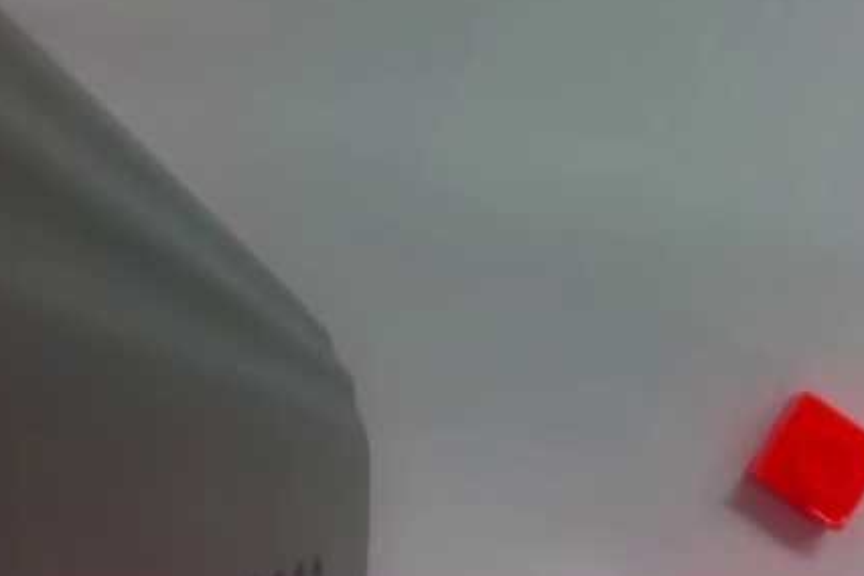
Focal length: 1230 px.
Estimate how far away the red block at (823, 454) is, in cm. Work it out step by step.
Actual size ≈ 1.6 cm
Edge pixels: (792, 502), (848, 418)
Apparent size = √((848 − 792)² + (502 − 418)²) = 101 px
Depth = focal length × actual size / apparent size = 1230 × 1.6 / 101 = 19.5 cm
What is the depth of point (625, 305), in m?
0.211
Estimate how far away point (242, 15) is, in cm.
22.8
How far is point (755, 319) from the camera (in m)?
0.209
